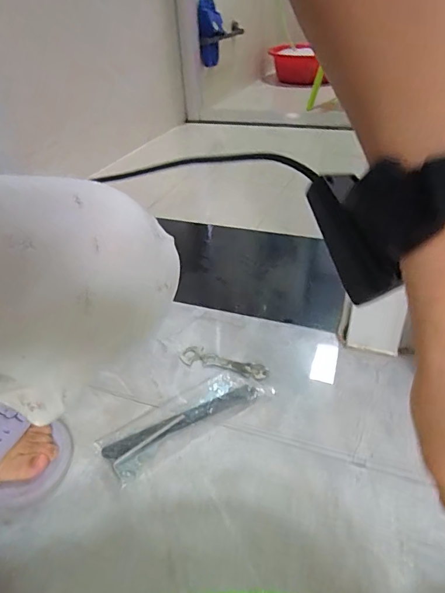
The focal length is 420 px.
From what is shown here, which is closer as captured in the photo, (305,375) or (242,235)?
(305,375)

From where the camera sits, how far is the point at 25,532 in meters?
0.421

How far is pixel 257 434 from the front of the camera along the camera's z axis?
503 millimetres

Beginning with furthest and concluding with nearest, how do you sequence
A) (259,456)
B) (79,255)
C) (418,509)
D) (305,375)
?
(305,375) → (259,456) → (418,509) → (79,255)

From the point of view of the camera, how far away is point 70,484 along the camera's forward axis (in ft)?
1.509

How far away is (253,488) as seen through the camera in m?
0.452

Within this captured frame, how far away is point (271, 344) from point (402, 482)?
257 mm

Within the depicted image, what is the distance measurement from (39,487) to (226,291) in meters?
0.631

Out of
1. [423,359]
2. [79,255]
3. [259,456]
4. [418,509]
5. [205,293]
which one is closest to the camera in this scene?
[423,359]

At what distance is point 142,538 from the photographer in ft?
1.373

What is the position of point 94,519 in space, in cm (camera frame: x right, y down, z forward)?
(-13.2, 22.9, 43.1)

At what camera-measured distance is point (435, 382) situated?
17.1 cm

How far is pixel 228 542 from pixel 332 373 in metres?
0.254

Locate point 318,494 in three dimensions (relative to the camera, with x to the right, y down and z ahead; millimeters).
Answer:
(101, 208, 440)

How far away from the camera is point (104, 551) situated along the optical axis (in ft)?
1.335

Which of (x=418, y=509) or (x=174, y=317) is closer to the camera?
(x=418, y=509)

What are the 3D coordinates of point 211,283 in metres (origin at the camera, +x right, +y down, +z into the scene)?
(-0.026, -0.029, 0.970)

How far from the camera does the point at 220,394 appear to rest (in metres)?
0.549

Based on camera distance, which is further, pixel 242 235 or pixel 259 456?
pixel 242 235

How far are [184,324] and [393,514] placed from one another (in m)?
0.393

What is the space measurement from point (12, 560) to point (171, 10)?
1827mm

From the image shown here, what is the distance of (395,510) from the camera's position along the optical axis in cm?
42.1

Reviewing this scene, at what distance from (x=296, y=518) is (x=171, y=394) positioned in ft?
0.711
